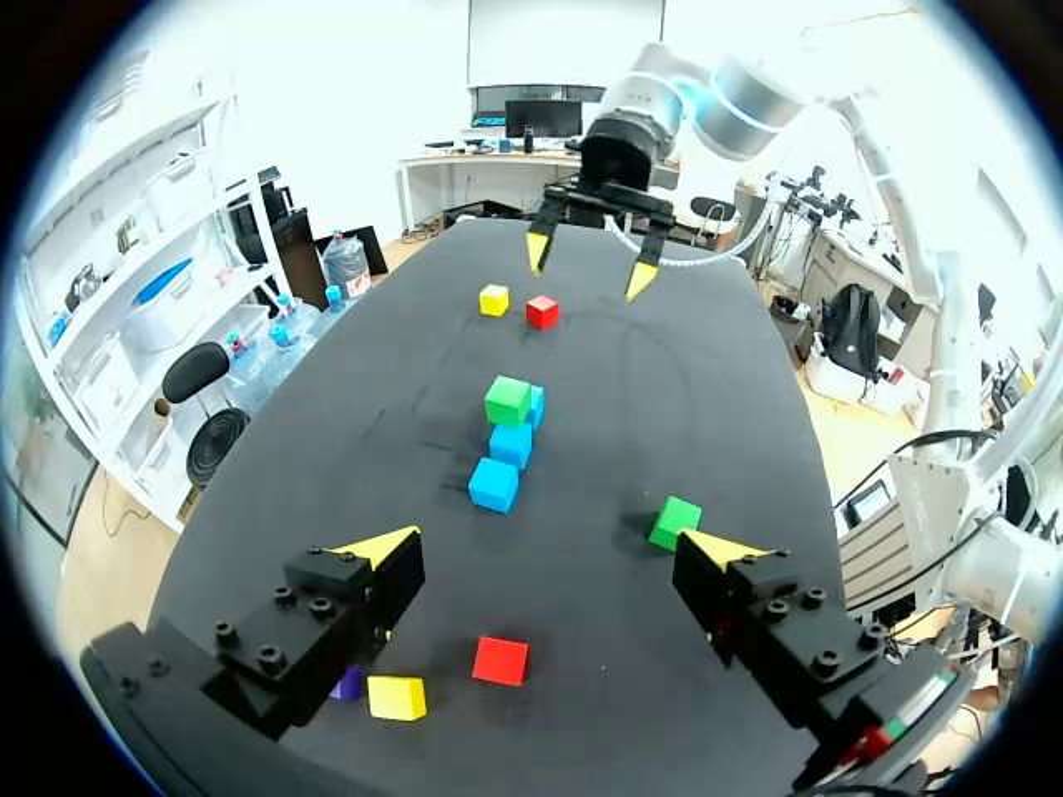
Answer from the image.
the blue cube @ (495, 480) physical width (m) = 0.03
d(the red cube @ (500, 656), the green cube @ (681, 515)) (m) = 0.17
